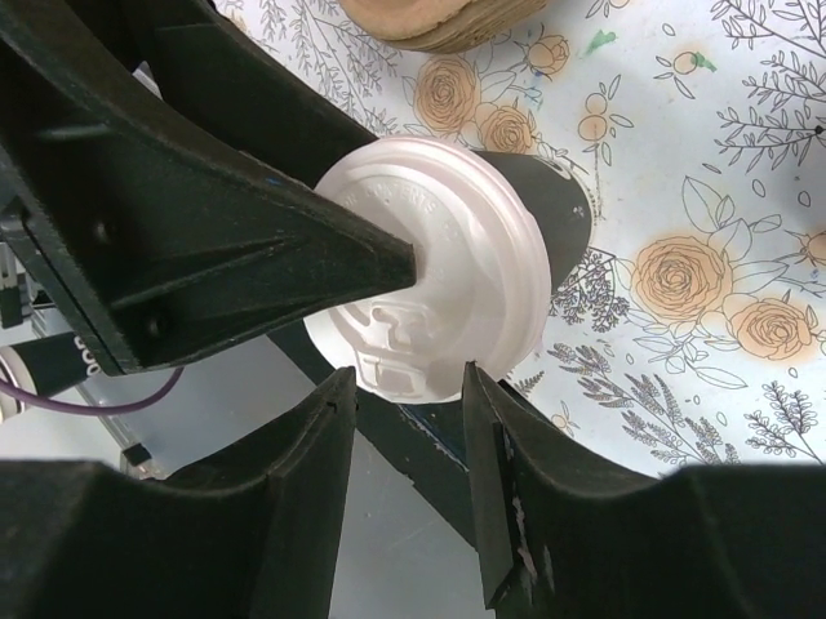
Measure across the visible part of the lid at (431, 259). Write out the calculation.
True size: about 8.4 cm
Opposite edges: (419, 403), (442, 142)
Size in the image = sqrt((442 - 419)^2 + (403 - 142)^2) = 262 px
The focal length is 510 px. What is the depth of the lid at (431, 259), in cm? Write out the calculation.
Distance from the camera = focal length * true size / size in the image = 510 * 8.4 / 262 = 16.4 cm
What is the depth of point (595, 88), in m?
0.220
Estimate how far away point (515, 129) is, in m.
0.247
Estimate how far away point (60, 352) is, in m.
0.626
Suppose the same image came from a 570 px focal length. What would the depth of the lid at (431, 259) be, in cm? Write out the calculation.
Distance from the camera = focal length * true size / size in the image = 570 * 8.4 / 262 = 18.3 cm
